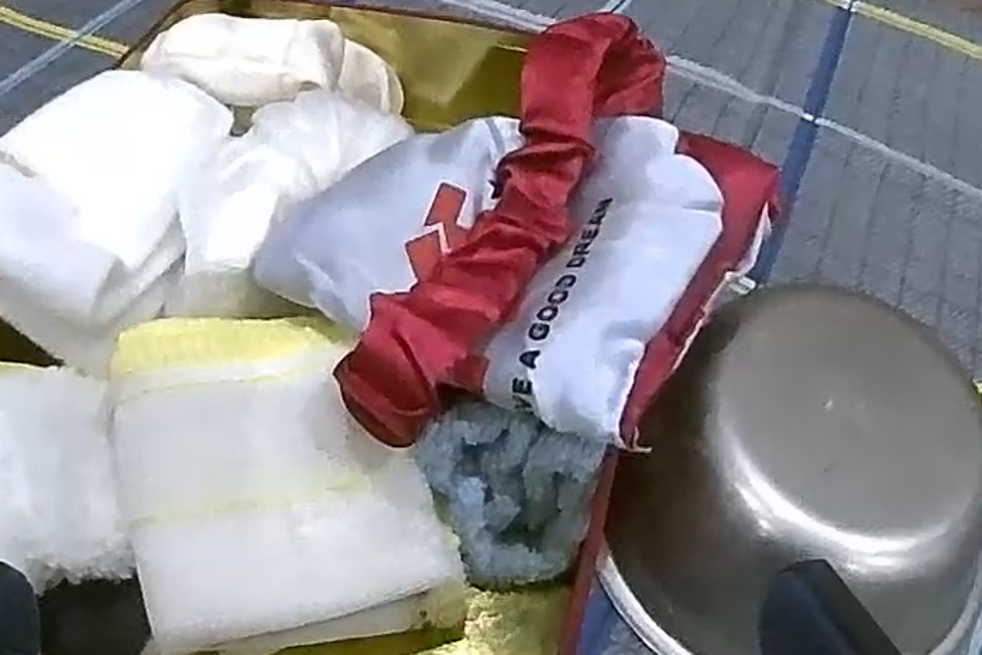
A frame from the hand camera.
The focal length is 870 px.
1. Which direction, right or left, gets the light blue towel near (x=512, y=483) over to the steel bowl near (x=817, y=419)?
Right.
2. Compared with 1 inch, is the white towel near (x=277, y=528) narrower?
No.
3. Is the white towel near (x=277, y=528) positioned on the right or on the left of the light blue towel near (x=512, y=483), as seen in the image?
Left.
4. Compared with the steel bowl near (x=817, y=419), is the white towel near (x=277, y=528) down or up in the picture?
Down.
